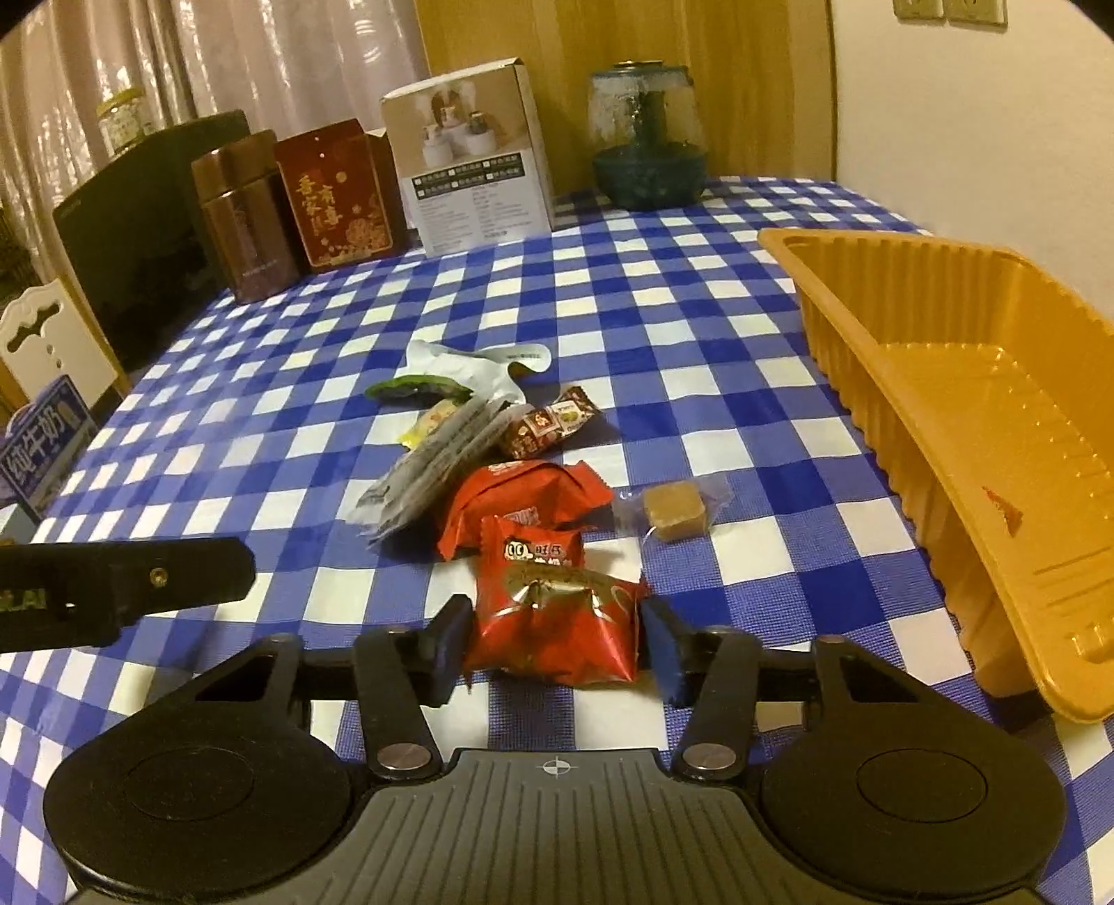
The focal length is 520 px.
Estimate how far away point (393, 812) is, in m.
0.047
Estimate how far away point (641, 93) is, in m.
0.401
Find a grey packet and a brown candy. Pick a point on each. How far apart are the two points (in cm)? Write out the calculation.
Grey packet: pixel (425, 474), depth ≈ 19.7 cm
Brown candy: pixel (551, 422), depth ≈ 23.3 cm
Gap in the image plane ≈ 5.4 cm
Depth gap = 23.3 - 19.7 = 3.6 cm
Total distance = √(gap in the image plane² + depth gap²) = √(5.4² + 3.6²) = 6.5 cm
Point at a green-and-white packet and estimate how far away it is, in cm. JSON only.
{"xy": [453, 370], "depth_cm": 27.4}
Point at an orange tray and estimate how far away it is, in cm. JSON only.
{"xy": [975, 418], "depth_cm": 20.9}
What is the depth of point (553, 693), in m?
0.157
